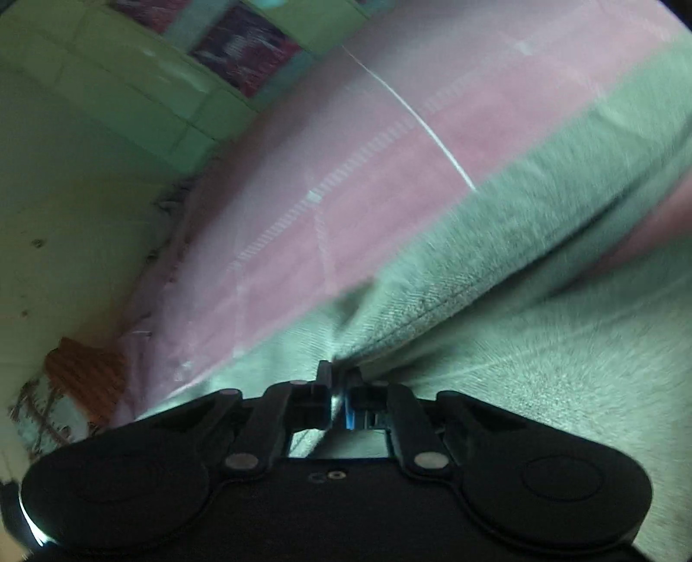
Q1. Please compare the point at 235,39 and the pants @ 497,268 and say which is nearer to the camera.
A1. Pretty sure it's the pants @ 497,268.

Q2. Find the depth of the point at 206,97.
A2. 134.1 cm.

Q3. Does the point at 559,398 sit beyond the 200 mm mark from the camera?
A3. No.

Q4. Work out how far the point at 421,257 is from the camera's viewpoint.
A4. Around 14.6 cm.

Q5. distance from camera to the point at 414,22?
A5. 49.6 cm from the camera.

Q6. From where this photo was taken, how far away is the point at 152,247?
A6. Roughly 102.3 cm from the viewpoint.

